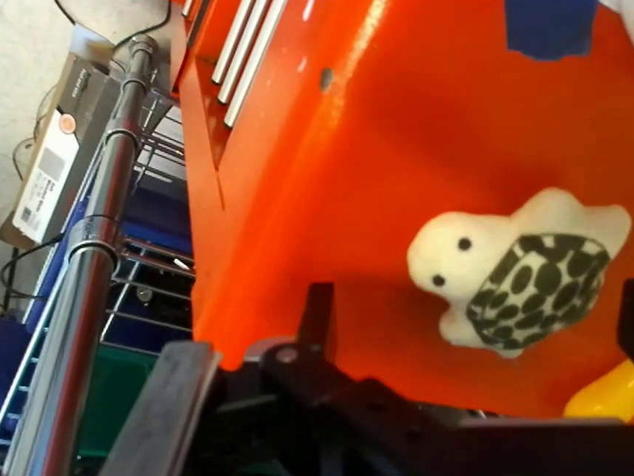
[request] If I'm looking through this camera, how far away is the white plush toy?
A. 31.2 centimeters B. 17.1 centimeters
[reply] B
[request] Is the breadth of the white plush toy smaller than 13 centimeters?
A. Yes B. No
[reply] A
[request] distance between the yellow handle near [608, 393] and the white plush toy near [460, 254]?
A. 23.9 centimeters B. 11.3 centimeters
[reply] B
